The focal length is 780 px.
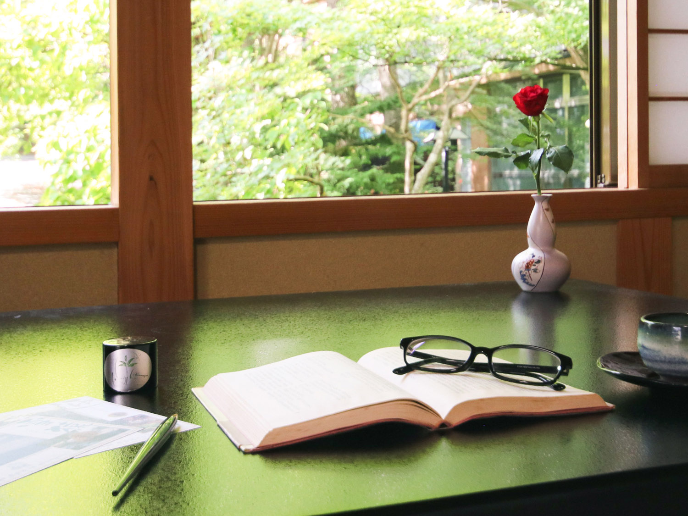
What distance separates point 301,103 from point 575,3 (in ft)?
3.84

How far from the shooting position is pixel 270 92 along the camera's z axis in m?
3.23

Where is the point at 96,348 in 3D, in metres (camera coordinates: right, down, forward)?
(-0.36, 0.13, 1.12)

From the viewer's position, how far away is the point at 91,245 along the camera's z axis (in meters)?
2.20

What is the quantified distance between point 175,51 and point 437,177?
4.48ft

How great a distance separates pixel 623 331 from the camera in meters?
1.23

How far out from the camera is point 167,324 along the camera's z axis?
1.32m

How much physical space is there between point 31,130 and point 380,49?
1.41m

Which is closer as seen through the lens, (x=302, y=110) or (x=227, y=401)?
(x=227, y=401)

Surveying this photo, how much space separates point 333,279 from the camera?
2474 millimetres

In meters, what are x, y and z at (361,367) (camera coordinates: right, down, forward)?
(0.02, 0.12, 0.88)

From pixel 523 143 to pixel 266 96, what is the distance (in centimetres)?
157

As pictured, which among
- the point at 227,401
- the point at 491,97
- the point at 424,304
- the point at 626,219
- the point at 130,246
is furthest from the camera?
the point at 491,97

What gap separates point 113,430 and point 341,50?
8.76ft

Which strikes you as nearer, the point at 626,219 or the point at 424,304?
the point at 424,304

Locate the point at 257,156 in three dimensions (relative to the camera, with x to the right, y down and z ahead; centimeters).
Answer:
(-35, -41, 316)

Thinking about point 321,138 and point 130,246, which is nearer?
point 130,246

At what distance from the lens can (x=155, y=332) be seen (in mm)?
1243

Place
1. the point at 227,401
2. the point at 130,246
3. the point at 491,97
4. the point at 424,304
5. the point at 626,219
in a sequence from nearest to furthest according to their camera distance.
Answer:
1. the point at 227,401
2. the point at 424,304
3. the point at 130,246
4. the point at 626,219
5. the point at 491,97

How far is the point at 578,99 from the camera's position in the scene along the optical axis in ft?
10.2

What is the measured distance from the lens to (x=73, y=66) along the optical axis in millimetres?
2791

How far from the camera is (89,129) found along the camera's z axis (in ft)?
9.16

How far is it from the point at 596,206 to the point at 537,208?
1096 mm
